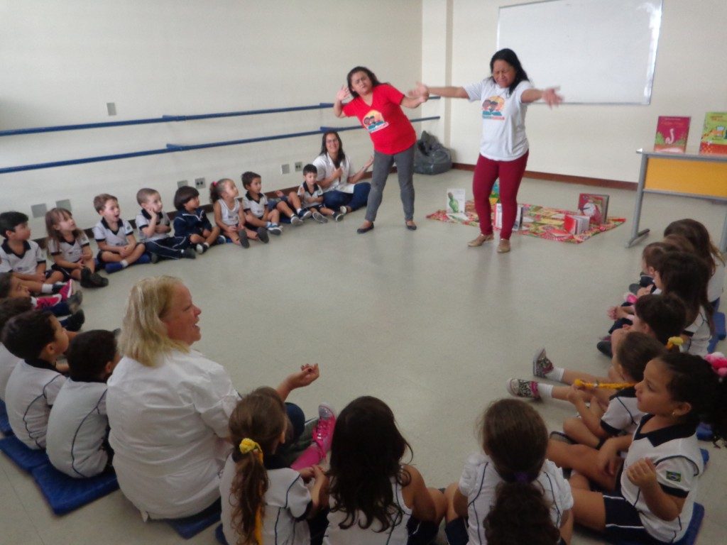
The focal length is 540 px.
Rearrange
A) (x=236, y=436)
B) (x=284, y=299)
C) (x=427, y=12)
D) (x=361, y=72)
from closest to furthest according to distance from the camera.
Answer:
1. (x=236, y=436)
2. (x=284, y=299)
3. (x=361, y=72)
4. (x=427, y=12)

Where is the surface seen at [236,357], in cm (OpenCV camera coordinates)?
(-66, 44, 279)

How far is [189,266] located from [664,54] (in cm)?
500

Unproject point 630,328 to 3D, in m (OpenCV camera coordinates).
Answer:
(1.12, 0.24, 2.24)

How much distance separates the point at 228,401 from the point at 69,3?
4573 millimetres

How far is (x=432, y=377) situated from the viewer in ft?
8.23

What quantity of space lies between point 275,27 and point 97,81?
204 cm

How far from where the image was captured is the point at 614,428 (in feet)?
5.86

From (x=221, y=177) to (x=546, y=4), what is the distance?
4.13 m

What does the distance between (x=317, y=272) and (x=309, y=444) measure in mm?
2000

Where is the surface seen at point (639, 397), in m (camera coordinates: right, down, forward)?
(0.77, 0.35, 1.49)

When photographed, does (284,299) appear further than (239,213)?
No

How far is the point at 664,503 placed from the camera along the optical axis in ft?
4.67

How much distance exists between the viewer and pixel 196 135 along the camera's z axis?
5594 millimetres

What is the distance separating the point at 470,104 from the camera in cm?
713

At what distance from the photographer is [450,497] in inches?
64.4

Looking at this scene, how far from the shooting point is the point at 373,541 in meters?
1.33

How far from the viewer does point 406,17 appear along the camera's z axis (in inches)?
283

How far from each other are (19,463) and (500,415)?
5.94ft

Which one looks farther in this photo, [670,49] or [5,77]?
[670,49]

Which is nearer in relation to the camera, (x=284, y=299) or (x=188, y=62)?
(x=284, y=299)

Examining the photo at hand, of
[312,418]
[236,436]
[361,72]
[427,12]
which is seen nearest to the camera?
[236,436]

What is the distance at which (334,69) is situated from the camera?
6605mm
